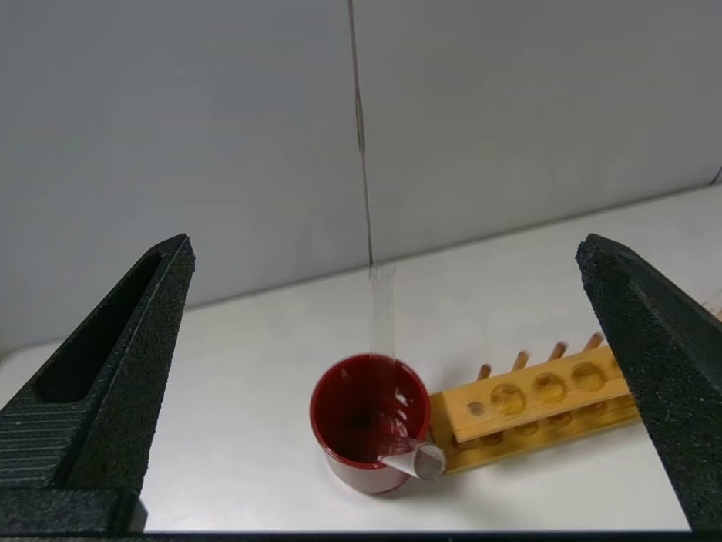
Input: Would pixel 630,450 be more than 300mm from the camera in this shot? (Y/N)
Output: Y
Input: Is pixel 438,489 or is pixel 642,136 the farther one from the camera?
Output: pixel 642,136
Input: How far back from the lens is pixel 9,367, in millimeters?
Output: 493mm
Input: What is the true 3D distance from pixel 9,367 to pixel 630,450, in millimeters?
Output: 582mm
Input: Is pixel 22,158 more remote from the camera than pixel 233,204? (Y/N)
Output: N
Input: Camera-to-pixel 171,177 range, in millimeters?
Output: 397mm
